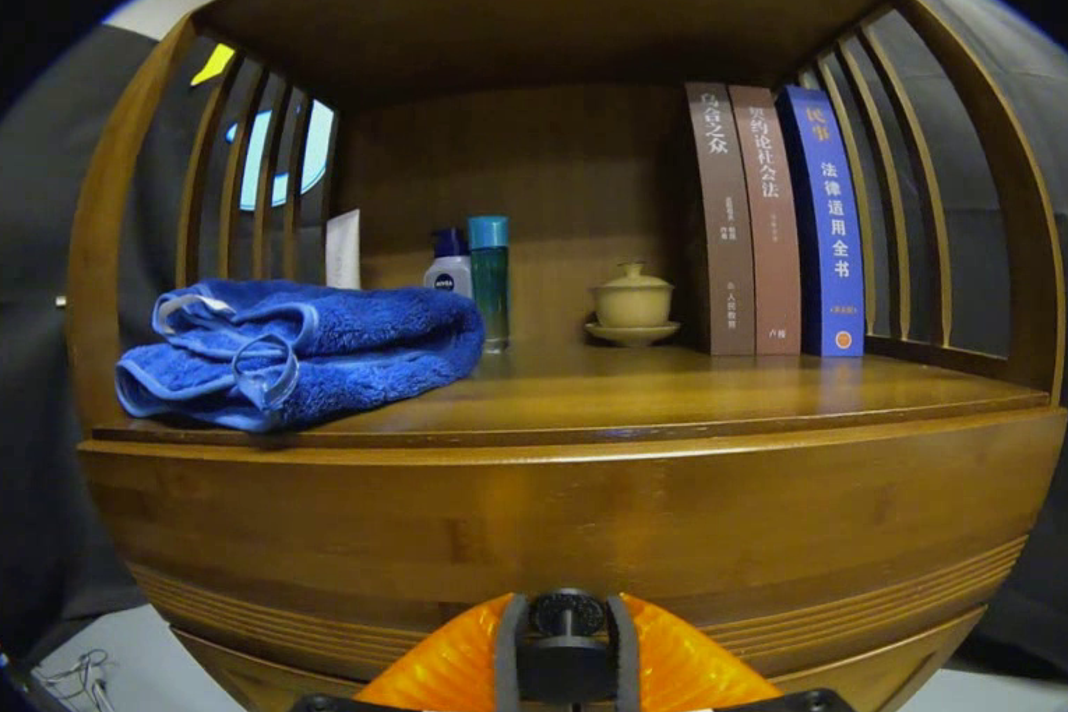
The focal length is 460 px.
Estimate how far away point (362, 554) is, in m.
0.139
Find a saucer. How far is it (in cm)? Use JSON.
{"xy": [633, 335], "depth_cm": 40.2}
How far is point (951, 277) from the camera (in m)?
0.228
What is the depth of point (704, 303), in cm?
34.4
